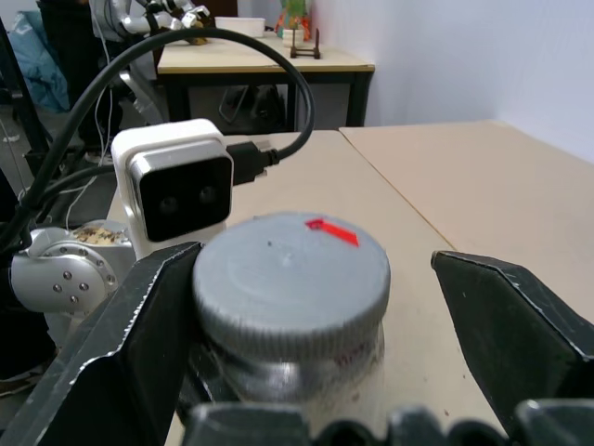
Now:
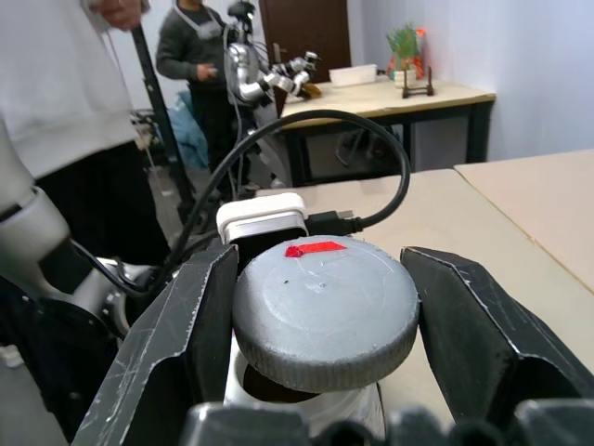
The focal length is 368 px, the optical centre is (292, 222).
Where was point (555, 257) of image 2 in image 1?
[425, 216]
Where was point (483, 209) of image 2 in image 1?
[365, 170]
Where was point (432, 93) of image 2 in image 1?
[318, 56]
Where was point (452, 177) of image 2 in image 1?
[337, 138]
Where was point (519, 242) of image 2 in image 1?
[396, 201]
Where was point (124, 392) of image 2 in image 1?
on the gripper
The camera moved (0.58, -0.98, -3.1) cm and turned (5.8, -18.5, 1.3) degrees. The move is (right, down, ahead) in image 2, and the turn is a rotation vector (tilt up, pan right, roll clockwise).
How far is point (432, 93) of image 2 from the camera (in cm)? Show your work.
In image 1: (318, 56)
Lens distortion: small
Without the rotation = (318, 56) rotated by (-5.8, 18.5, -1.3) degrees = (437, 87)
Shift in y = 87 - 93 = -6 px, too small to triangulate
Estimated depth ≈ 127.7 cm
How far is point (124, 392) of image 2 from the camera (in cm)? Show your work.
In image 1: it moves with the camera, so can't triangulate
Estimated depth ≈ 5.7 cm
